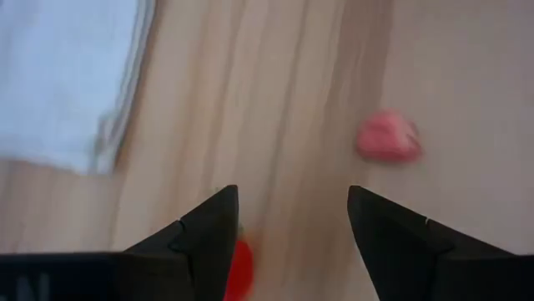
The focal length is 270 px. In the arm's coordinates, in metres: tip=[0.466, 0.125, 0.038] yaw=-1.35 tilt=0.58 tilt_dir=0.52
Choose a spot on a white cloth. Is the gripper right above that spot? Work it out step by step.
White cloth: pixel (73, 41)
Where the gripper would land: (303, 202)
Gap right in the image: about -0.156 m
Gap up in the image: about 0.111 m
Image right, in the arm's axes = (cos(yaw), sin(yaw)) = (cos(-1.35), sin(-1.35)) = (0.219, -0.976)
Image up, in the arm's axes = (-sin(yaw), cos(yaw)) = (0.976, 0.219)
Move = gap right * image right + gap up * image up = -0.156 * (0.219, -0.976) + 0.111 * (0.976, 0.219) = (0.074, 0.177) m
New position = tip + move = (0.466, 0.125) + (0.074, 0.177) = (0.540, 0.302) m
Distance to move = sqrt(0.074^2 + 0.177^2) = 0.192 m
Lined up (within 0.02 m)? 0.192 >= 0.02, so no
